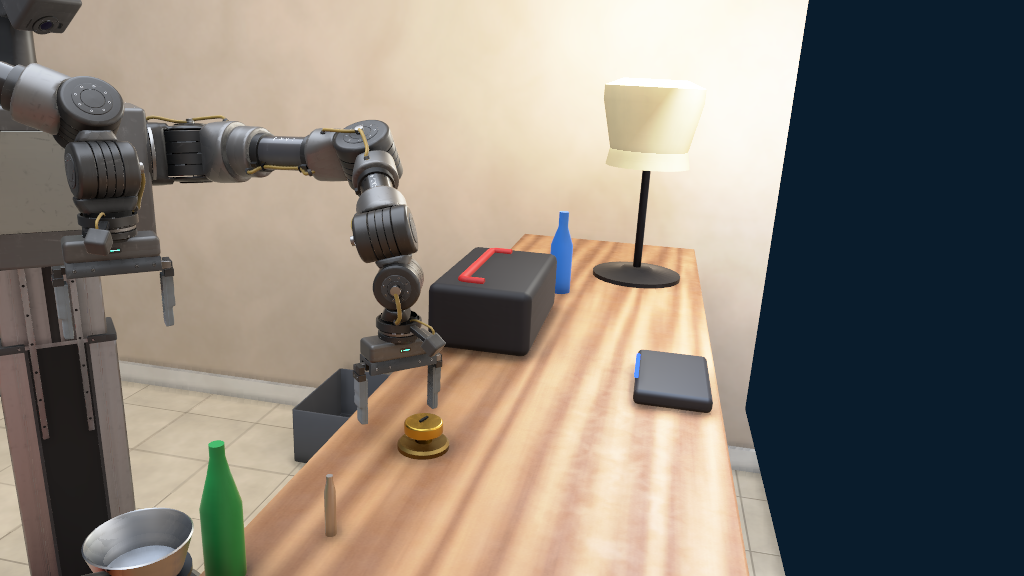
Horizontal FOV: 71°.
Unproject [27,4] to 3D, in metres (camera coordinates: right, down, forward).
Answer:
(-0.745, -0.436, 1.096)

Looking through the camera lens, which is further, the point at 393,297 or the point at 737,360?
the point at 737,360

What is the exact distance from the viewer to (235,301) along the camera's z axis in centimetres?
313.7

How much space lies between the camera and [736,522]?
0.955 metres

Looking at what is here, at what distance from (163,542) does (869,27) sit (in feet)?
2.500

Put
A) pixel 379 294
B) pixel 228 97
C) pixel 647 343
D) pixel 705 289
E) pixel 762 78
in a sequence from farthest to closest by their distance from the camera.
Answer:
pixel 228 97 > pixel 705 289 > pixel 762 78 > pixel 647 343 > pixel 379 294

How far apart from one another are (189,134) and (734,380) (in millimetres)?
2162

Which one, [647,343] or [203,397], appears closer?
[647,343]

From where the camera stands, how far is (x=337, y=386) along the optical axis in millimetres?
3051

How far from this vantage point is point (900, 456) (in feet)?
0.639

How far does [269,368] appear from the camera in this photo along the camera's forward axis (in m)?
3.194

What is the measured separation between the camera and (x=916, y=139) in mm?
208

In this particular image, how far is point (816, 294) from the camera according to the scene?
310 mm

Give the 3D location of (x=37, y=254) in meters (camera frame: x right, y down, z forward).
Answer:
(-0.804, -0.057, 1.209)

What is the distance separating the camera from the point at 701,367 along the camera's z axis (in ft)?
4.580

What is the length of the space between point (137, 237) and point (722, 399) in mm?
2336

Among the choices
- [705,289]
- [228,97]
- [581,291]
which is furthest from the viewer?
[228,97]

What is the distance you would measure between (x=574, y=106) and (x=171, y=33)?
1653mm

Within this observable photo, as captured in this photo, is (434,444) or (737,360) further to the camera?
(737,360)

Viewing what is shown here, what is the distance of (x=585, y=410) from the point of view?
4.122ft

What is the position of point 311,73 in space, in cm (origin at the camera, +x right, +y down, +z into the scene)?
(-78.4, -83.8, 278.7)

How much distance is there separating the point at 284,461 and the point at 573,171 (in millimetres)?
1563

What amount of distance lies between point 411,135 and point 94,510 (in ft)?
5.597
